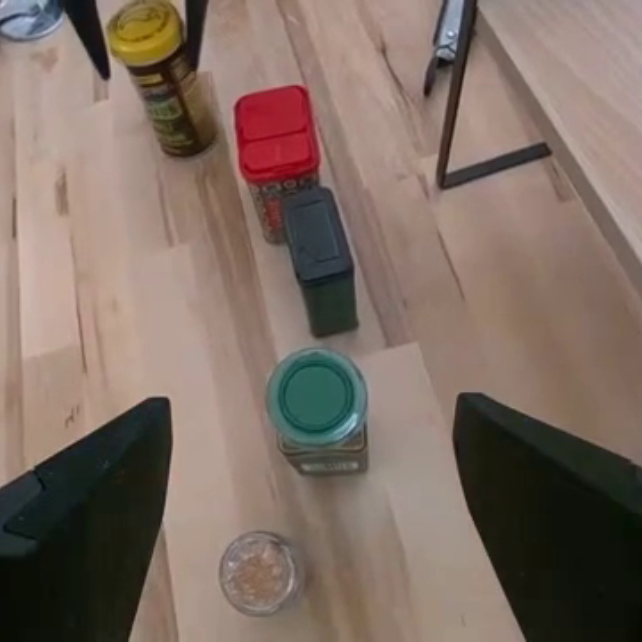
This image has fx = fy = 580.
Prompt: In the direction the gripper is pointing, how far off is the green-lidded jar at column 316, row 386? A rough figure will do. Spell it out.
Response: One hundred thirty-eight millimetres

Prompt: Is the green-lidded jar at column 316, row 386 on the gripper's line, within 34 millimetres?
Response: Nope

